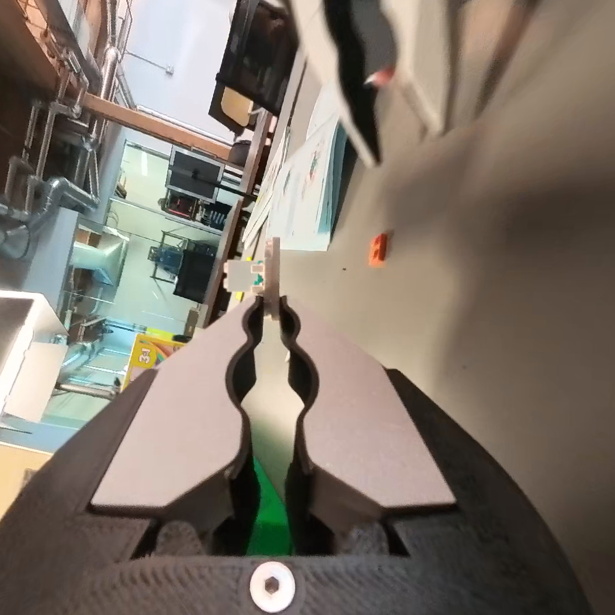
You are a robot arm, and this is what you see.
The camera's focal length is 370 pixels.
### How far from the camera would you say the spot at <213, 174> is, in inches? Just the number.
86.5

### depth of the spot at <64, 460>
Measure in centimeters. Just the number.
6.6

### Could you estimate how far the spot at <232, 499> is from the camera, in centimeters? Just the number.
6.7

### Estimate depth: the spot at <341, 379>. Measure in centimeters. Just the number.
9.2

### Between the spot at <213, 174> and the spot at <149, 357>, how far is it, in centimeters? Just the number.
193.1

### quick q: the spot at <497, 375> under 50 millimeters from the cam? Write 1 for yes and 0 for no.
0

